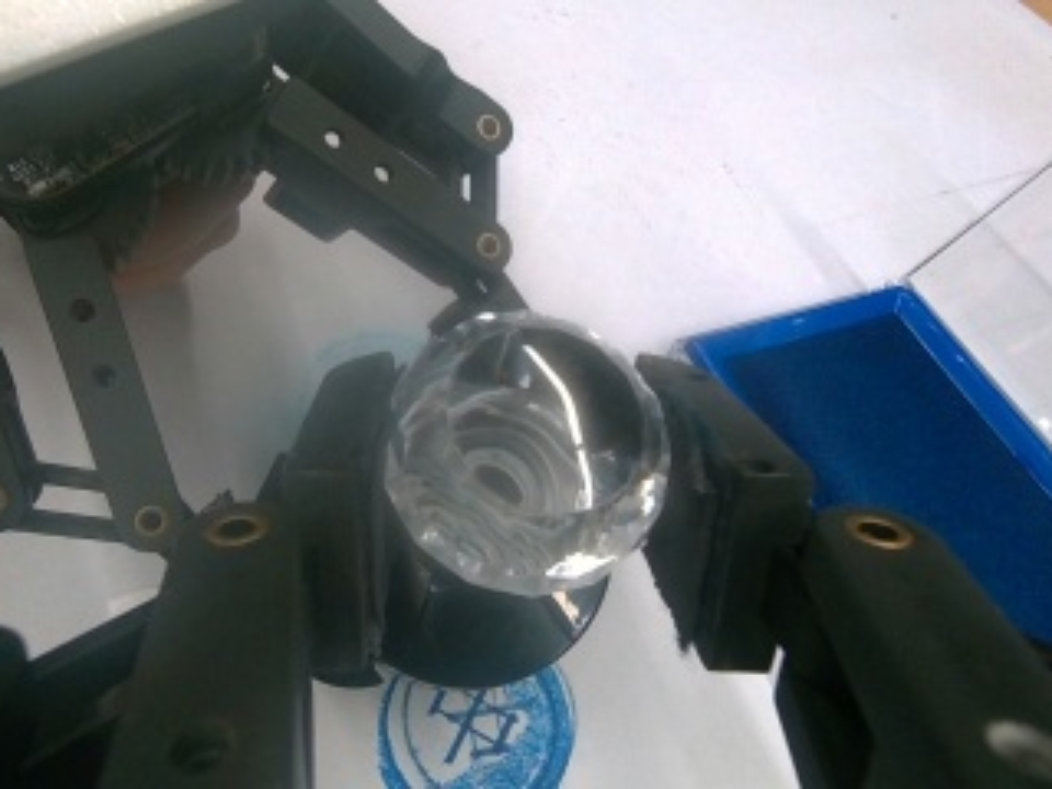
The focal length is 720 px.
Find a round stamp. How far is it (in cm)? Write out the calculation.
Pixel: (465, 738)
Endpoints: (379, 728), (573, 728)
Span in pixels = 573 - 379 = 194 px
Actual span ≈ 4.4 cm
Depth = focal length · actual span / span in pixels = 720 · 4.4 / 194 = 16.3 cm
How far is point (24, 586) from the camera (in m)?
0.168
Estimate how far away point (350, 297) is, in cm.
22.2
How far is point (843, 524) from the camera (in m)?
0.071
